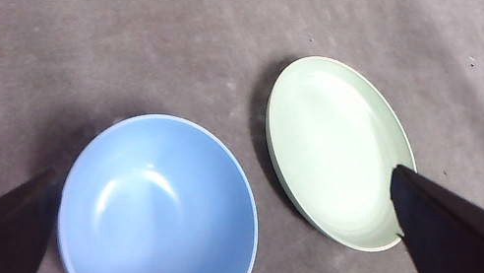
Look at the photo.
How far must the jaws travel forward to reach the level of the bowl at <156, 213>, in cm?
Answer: 17.2cm.
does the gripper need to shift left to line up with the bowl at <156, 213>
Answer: Yes.
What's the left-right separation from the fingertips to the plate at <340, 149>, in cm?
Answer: 11.8cm to the right.
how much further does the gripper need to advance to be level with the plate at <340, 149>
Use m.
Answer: 0.309m.
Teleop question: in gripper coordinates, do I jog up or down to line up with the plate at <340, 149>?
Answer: Down.
